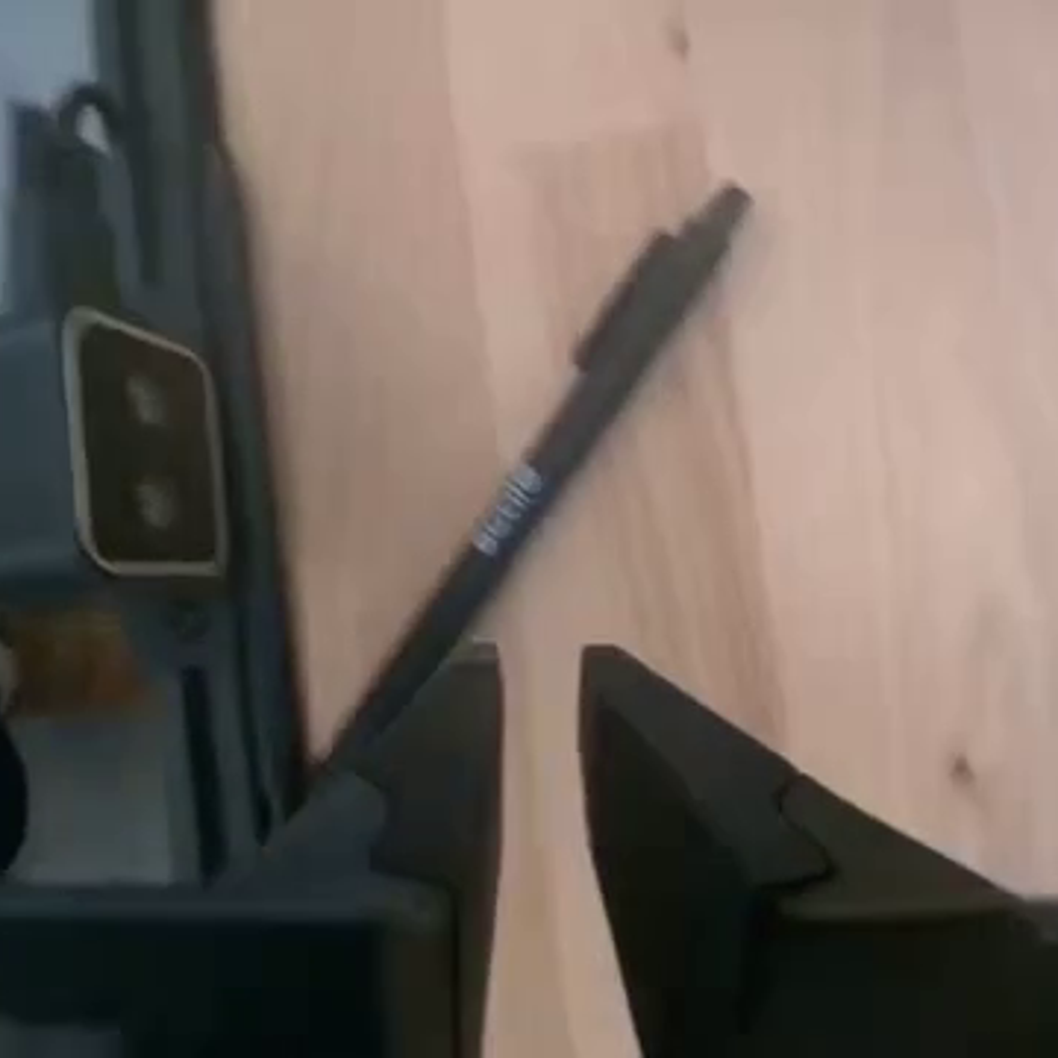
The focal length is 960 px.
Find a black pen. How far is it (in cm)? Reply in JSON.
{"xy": [648, 307], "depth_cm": 17.7}
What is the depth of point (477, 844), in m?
0.065
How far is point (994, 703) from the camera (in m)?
0.169
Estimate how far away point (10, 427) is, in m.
0.144
